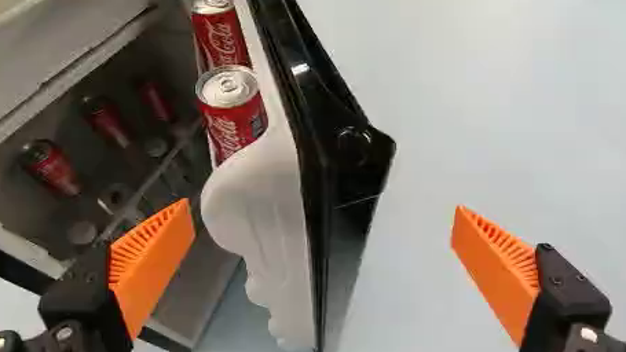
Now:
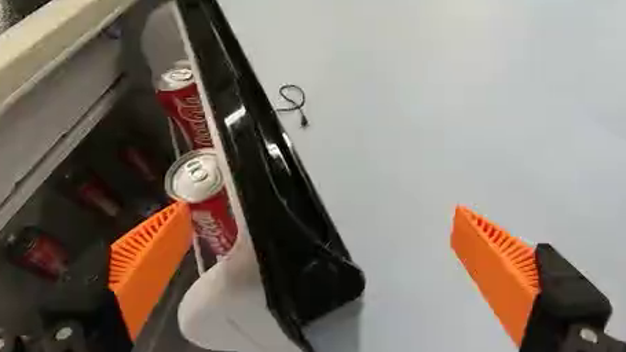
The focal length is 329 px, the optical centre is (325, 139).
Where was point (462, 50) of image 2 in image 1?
[485, 51]
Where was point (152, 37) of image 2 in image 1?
out of view
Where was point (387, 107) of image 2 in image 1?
[401, 95]
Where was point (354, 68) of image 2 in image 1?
[374, 52]
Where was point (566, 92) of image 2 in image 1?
[582, 107]
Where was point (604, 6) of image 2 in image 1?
out of view
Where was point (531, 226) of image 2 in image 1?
[526, 229]
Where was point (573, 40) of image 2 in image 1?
[598, 57]
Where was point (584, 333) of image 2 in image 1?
on the gripper
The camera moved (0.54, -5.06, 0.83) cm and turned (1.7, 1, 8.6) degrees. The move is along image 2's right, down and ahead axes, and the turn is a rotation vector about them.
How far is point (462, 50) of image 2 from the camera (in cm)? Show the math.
In image 1: (485, 51)
Lens distortion: small
Without the rotation = (485, 51) rotated by (-1.7, -1, -8.6) degrees = (463, 40)
Disparity in y = 40 - 50 = -10 px
Pixels from centre = 40 - 139 = -99 px
Depth = (focal length * move down - pixels from centre * move ahead) / disparity = (329 * (-5.06) - (-99) * 0.83) / (-10) = (-1664.74 - (-82.17)) / (-10) = -1582.57 / (-10) = 158.3 cm
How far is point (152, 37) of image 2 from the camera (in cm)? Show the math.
In image 1: out of view, so can't triangulate
Estimated depth ~ 49.2 cm
